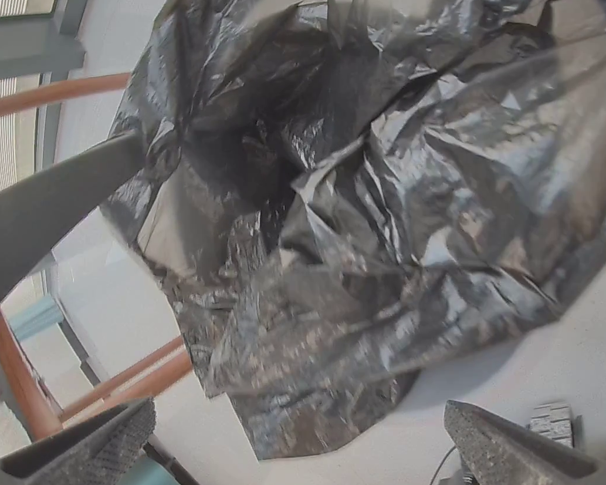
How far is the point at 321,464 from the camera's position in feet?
2.219

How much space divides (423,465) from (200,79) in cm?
67.0

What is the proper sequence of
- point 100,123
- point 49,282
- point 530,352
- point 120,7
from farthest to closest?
point 49,282 → point 100,123 → point 120,7 → point 530,352

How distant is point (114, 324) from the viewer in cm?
119.9

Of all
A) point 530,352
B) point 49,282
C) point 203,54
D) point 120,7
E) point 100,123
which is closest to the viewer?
point 203,54

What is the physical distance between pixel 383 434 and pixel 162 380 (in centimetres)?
43.5

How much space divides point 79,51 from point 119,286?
0.757 m

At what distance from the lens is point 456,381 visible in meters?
0.389

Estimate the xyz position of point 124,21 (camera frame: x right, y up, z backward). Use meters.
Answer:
(-0.358, 0.452, -0.482)

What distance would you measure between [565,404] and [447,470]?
0.265m

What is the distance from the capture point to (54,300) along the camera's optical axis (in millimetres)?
1978

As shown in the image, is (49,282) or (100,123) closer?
(100,123)

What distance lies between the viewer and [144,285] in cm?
84.5

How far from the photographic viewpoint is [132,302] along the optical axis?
3.118 feet

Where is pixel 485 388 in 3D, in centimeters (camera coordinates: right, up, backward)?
(26.4, -20.7, -36.6)

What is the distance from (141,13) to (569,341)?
0.851 metres

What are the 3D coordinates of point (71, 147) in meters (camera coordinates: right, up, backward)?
(-0.763, 0.324, -0.833)

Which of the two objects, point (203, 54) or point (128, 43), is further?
point (128, 43)

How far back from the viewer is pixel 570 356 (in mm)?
286

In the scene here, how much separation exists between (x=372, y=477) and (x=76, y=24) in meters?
1.315

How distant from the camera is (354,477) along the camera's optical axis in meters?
0.616

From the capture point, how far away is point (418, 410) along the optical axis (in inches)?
17.46

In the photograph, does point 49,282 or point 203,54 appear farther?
point 49,282
